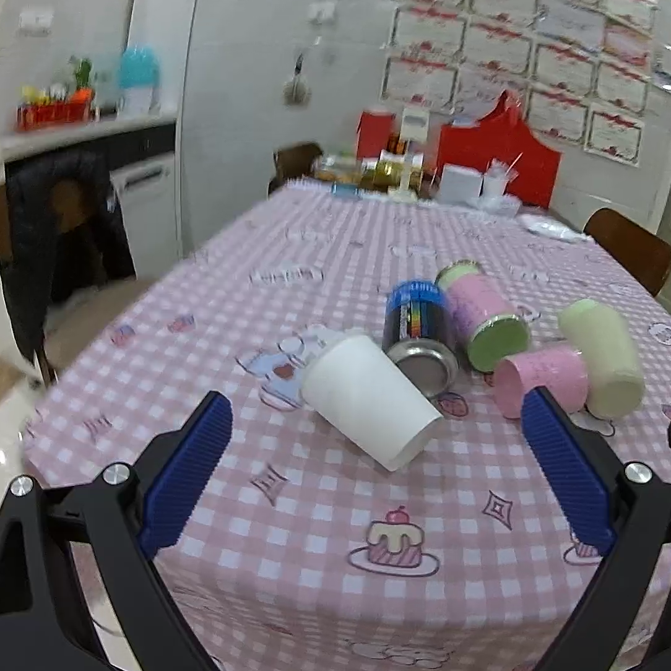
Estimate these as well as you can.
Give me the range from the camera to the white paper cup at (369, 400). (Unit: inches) 9.5 in
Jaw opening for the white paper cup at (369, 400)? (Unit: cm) 5.9 cm
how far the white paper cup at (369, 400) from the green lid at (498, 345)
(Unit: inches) 6.4 in
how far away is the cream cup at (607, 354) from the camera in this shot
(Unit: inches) 12.2 in
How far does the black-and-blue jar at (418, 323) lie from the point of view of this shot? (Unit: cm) 31.3 cm
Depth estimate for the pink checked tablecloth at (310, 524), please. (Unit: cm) 20.2 cm
